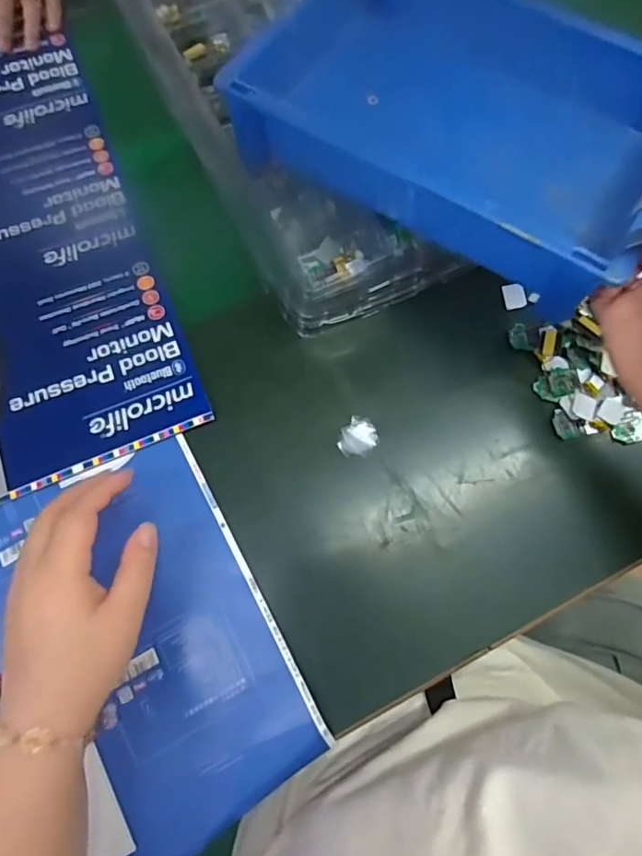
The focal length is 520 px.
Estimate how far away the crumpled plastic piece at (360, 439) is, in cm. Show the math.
Opposite edges: (338, 441), (379, 441)
Physical size ~ 3.3 cm
Size in pixels = 379 - 338 = 41 px
Distance from the camera = focal length * physical size / size in pixels = 520 * 3.3 / 41 = 41.9 cm
